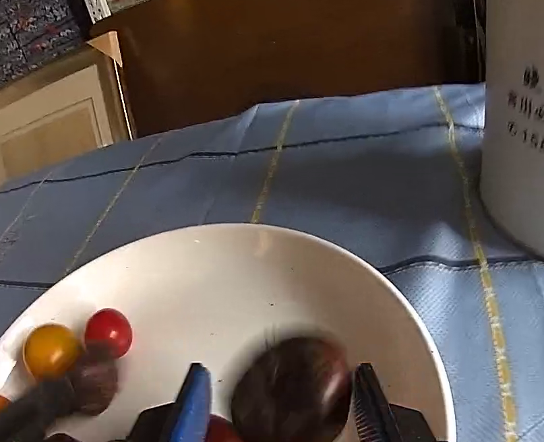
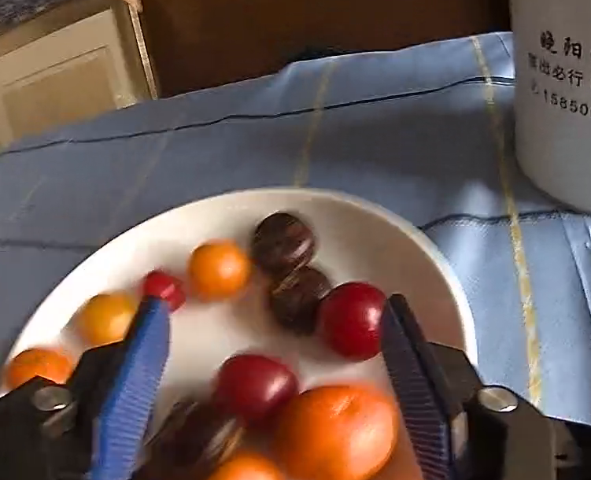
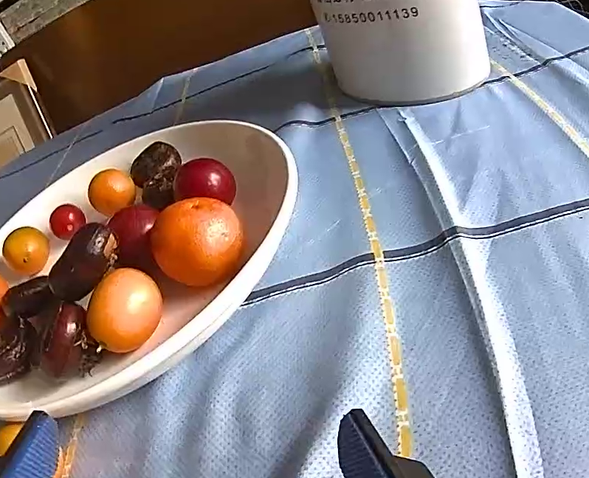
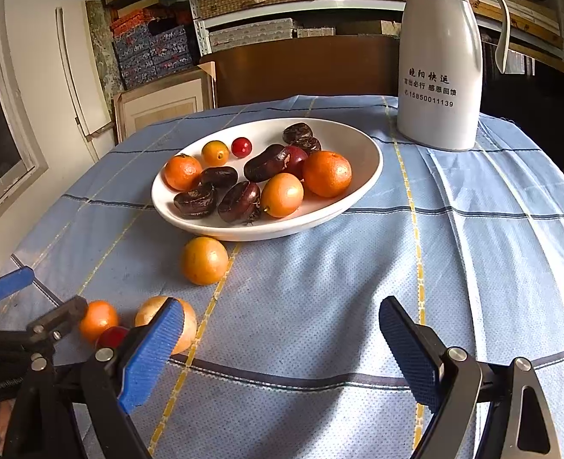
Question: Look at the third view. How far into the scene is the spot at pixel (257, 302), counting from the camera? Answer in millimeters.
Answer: 227

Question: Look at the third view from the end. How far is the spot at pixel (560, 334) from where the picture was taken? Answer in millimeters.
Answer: 220

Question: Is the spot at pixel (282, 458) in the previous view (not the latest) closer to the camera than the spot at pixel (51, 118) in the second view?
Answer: Yep

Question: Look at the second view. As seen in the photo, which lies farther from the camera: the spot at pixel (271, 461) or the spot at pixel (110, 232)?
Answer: spot at pixel (110, 232)

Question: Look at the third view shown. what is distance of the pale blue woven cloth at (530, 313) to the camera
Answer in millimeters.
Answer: 177

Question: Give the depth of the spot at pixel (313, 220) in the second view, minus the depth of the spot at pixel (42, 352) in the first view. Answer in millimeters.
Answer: 103

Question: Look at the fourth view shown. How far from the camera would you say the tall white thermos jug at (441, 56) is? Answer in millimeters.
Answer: 245

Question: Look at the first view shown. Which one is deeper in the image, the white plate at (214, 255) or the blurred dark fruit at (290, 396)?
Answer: white plate

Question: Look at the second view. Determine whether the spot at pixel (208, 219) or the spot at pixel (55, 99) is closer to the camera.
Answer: spot at pixel (208, 219)

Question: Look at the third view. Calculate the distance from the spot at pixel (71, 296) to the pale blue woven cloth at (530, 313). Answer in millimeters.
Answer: 214

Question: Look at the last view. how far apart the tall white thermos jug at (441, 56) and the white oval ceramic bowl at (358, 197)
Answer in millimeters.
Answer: 257

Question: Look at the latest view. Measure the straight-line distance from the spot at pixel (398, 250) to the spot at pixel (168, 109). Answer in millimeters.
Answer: 1299

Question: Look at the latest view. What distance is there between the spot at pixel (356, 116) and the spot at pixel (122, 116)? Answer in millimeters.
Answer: 1336

